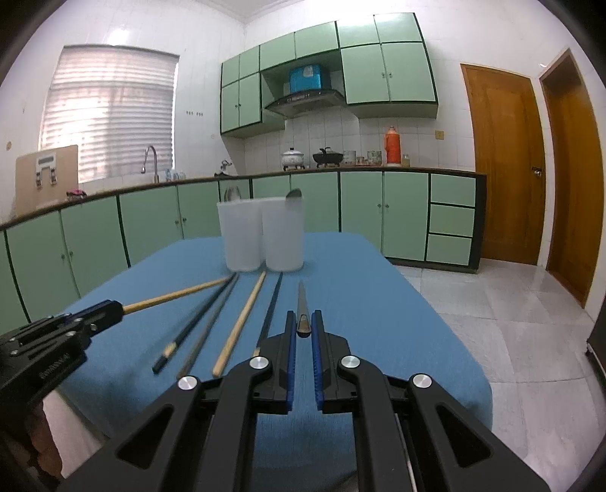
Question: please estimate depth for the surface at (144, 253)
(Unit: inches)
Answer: 53.3 in

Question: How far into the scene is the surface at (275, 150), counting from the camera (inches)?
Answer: 103.9 in

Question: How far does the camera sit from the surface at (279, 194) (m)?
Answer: 2.156 m

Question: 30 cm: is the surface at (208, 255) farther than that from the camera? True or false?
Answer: True

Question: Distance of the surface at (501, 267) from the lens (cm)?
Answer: 158.2 cm

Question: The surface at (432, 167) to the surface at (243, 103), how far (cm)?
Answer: 211.6 cm

